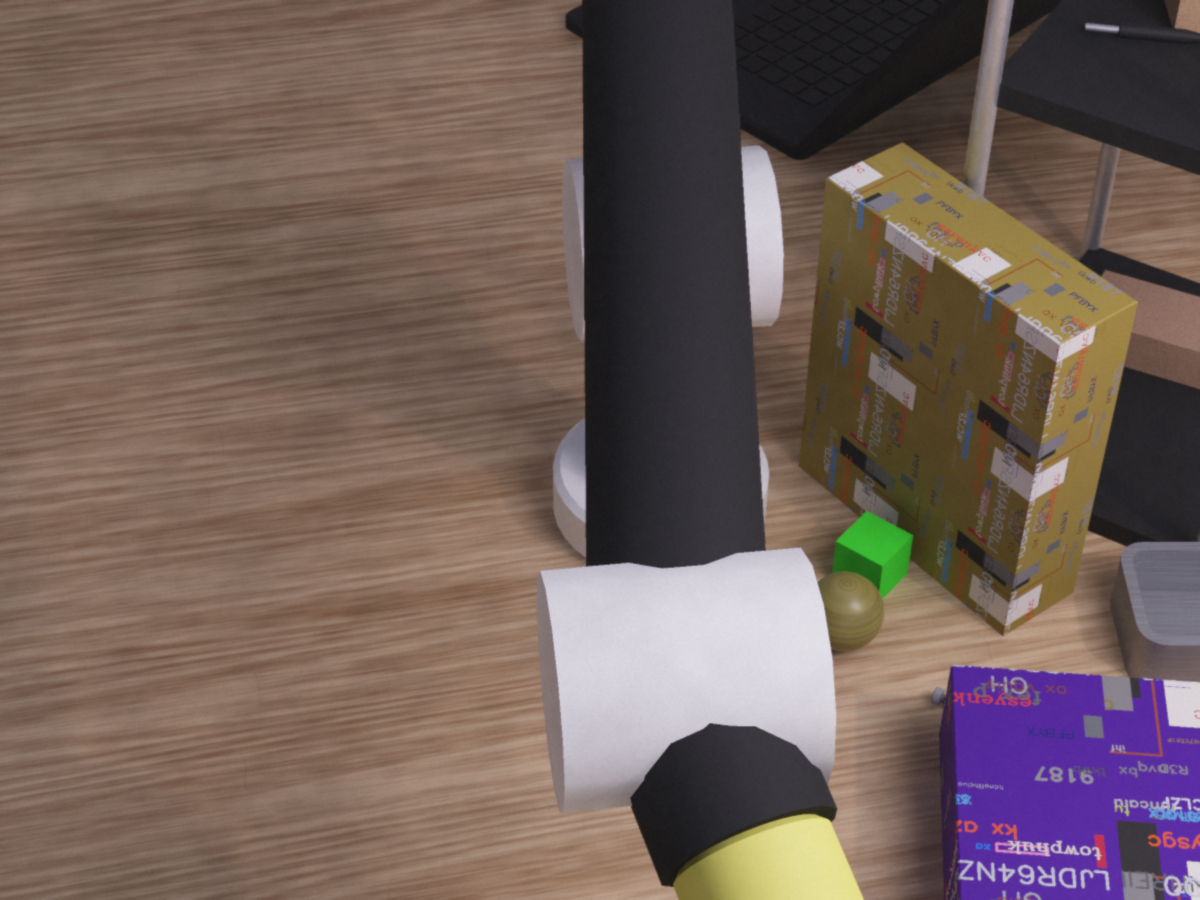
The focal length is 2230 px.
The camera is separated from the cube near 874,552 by 1.221 meters.
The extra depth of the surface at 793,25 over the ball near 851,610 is 0.465 meters.
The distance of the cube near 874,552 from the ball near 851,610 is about 0.053 meters.
